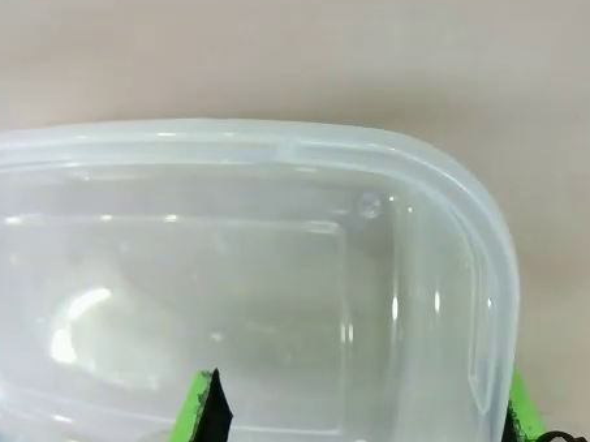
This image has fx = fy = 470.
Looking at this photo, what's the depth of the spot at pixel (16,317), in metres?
About 0.228m.
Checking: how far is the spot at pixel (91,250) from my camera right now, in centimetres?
20.8cm, roughly.
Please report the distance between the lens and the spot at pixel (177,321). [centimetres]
Depth: 20.7cm.
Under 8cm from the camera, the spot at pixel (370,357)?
No
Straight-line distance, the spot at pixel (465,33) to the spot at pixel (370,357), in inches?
I'd say 5.4in.
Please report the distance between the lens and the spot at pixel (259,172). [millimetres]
It's about 180mm away.
